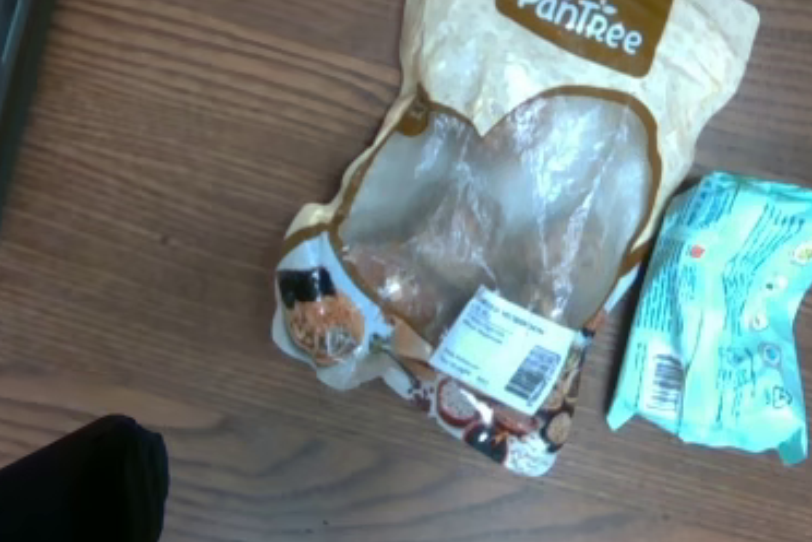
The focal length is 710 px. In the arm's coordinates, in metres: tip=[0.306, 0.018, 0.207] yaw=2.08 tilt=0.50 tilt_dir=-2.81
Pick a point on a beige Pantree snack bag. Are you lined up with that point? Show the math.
Beige Pantree snack bag: at (455, 272)
Going straight down, the gripper lands at: (446, 311)
Error right in the image ≈ 0.003 m
Error up in the image ≈ 0.014 m
Image right, in the arm's axes = (cos(yaw), sin(yaw)) = (cos(2.08), sin(2.08)) = (-0.487, 0.873)
Image up, in the arm's axes = (-sin(yaw), cos(yaw)) = (-0.873, -0.487)
Move = error right * image right + error up * image up = 0.003 * (-0.487, 0.873) + 0.014 * (-0.873, -0.487) = (-0.014, -0.004) m
Goal = tip + move = (0.306, 0.018) + (-0.014, -0.004) = (0.292, 0.014) m
Length of the move = sqrt((-0.014)^2 + (-0.004)^2) = 0.015 m
Lined up (within 0.02 m)? 0.015 < 0.02, so yes
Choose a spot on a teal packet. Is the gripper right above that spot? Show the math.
Teal packet: at (756, 234)
Going straight down, the gripper lands at: (446, 311)
Error right in the image ≈ 0.124 m
Error up in the image ≈ 0.030 m
Image right, in the arm's axes = (cos(yaw), sin(yaw)) = (cos(2.08), sin(2.08)) = (-0.487, 0.873)
Image up, in the arm's axes = (-sin(yaw), cos(yaw)) = (-0.873, -0.487)
Move = error right * image right + error up * image up = 0.124 * (-0.487, 0.873) + 0.030 * (-0.873, -0.487) = (-0.087, 0.094) m
Goal = tip + move = (0.306, 0.018) + (-0.087, 0.094) = (0.219, 0.112) m
Length of the move = sqrt((-0.087)^2 + 0.094^2) = 0.128 m
Lined up (within 0.02 m)? 0.128 >= 0.02, so no
